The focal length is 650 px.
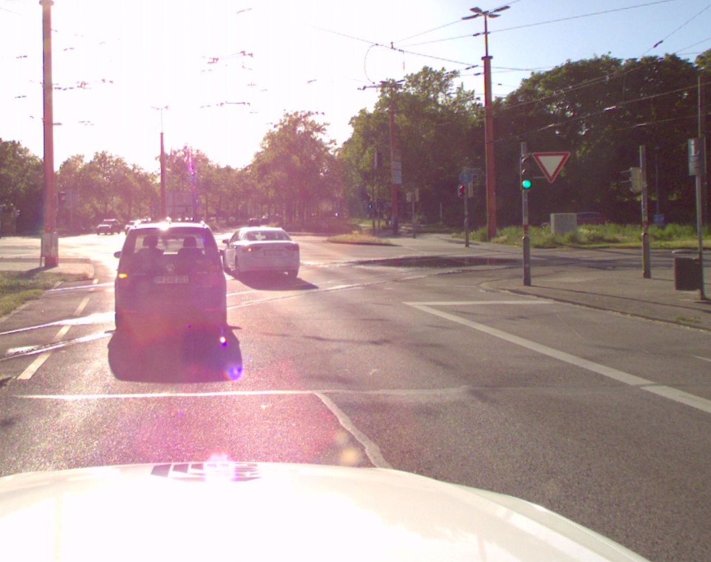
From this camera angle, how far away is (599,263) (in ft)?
80.2

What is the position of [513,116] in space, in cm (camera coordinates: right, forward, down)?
(1255, 5900, -1388)

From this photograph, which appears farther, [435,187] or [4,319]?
[435,187]

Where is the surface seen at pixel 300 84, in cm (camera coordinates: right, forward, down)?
(-204, 2296, -692)

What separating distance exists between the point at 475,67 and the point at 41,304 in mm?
16213

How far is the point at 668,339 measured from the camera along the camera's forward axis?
10019 millimetres

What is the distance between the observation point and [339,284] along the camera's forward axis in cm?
1772

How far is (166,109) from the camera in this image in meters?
60.6

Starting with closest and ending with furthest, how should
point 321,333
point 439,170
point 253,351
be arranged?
point 253,351
point 321,333
point 439,170

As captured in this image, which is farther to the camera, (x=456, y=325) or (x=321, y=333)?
(x=456, y=325)

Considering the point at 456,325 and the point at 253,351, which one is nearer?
the point at 253,351

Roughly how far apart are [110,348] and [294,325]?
3081 mm

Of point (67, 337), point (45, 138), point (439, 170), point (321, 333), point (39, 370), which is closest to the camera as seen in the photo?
point (39, 370)

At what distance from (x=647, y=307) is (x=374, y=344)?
6.29 metres

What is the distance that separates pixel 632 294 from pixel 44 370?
1236 centimetres

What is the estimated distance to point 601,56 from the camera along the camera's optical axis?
61652 mm

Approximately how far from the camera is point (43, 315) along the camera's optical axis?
10.9 metres

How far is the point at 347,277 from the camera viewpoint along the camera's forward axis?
19.8 m

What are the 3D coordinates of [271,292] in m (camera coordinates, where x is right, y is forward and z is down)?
(-2.10, 15.66, 0.27)

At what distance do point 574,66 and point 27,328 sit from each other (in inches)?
2248

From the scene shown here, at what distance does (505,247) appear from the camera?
33703 mm

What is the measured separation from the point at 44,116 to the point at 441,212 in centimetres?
5986

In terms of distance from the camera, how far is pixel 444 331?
1011 centimetres
